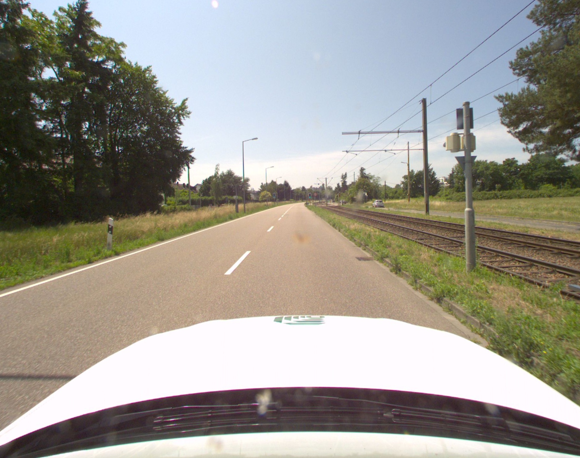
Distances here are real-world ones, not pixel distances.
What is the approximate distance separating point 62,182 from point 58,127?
227 inches

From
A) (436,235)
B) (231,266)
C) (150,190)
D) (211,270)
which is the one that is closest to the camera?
(211,270)

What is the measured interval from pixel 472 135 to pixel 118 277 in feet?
25.3

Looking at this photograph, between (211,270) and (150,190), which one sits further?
(150,190)

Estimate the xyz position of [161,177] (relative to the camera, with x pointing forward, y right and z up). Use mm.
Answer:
(31949, -13220, 5259)

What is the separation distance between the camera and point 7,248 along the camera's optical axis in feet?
26.0

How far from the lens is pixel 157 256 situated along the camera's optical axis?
9.41 m

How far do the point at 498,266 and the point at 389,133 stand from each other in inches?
819

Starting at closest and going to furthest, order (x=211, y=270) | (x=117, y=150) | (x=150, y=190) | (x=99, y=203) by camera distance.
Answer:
(x=211, y=270) < (x=99, y=203) < (x=117, y=150) < (x=150, y=190)

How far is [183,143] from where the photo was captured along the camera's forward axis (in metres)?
35.0

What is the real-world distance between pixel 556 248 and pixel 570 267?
2.68 metres

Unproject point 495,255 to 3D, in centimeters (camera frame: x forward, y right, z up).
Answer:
(979, 641, -81)

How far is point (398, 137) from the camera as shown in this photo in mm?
26710

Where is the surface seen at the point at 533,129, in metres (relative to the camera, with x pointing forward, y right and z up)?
(15.78, 12.78, 5.18)

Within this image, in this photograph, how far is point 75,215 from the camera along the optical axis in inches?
1082

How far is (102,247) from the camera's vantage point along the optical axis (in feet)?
29.9

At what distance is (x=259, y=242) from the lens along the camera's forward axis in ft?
38.5

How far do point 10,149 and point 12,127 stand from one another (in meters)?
7.88

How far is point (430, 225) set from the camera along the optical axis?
1961cm

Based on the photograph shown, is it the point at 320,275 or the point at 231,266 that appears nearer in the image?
the point at 320,275

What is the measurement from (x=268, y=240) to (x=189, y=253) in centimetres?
331

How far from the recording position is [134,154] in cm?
3103

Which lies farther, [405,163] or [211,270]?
[405,163]
